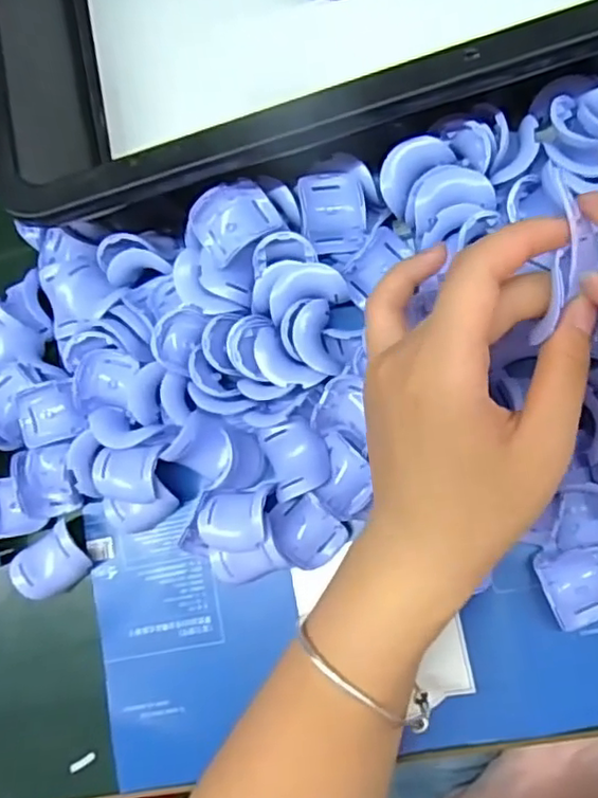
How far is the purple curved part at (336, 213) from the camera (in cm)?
31.5
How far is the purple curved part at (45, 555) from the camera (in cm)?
33.9
